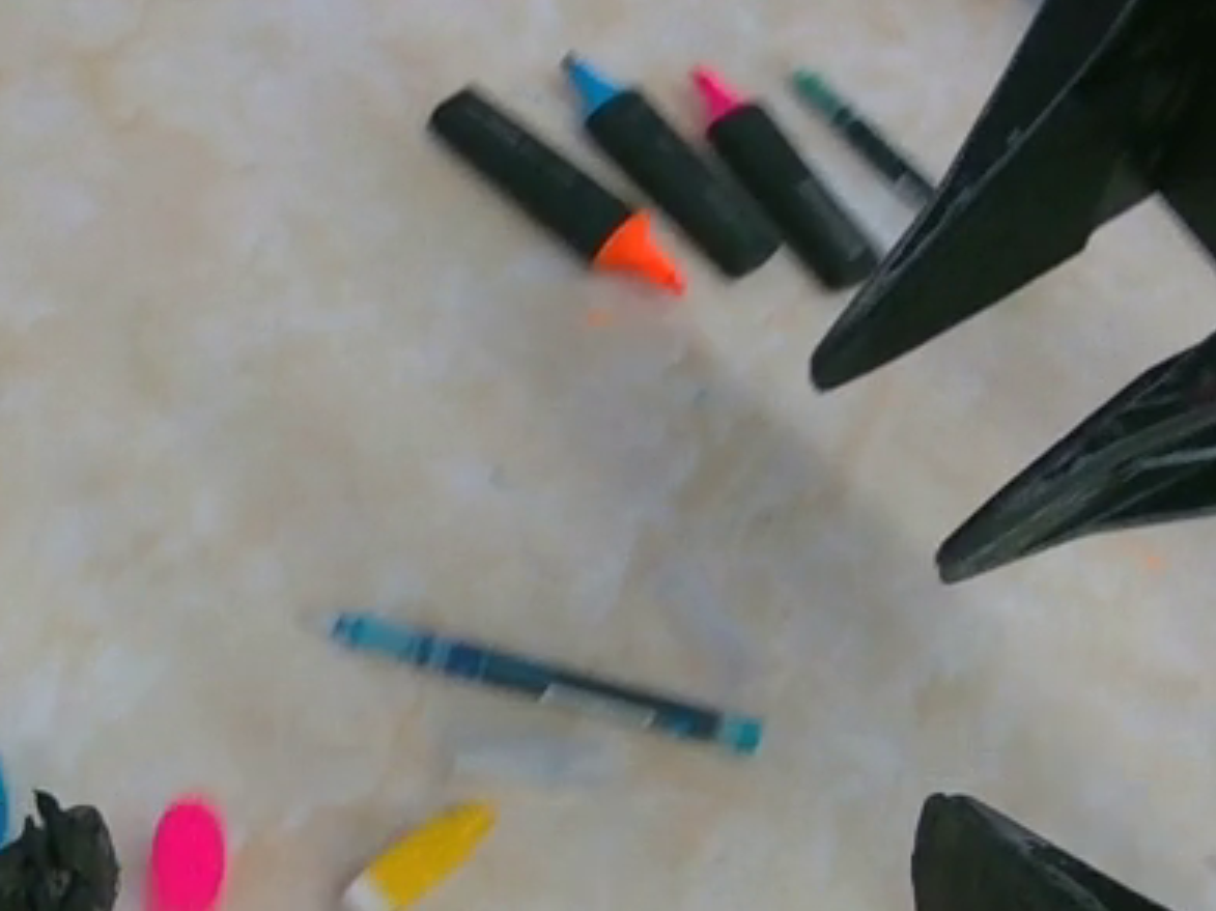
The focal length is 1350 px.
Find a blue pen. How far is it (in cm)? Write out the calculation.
Position in the image: (368, 632)
Opposite edges: (333, 624), (756, 739)
Apparent size = √((756 - 333)² + (739 - 624)²) = 438 px
Physical size ≈ 11.5 cm
Depth = focal length × physical size / apparent size = 1350 × 11.5 / 438 = 35.4 cm
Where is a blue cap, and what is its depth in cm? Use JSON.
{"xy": [586, 79], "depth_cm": 45.6}
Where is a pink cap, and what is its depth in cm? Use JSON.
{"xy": [185, 834], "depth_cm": 27.9}
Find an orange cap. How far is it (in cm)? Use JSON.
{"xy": [623, 253], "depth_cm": 42.2}
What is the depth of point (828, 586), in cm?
39.8
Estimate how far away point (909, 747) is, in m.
0.379
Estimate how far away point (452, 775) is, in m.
0.336
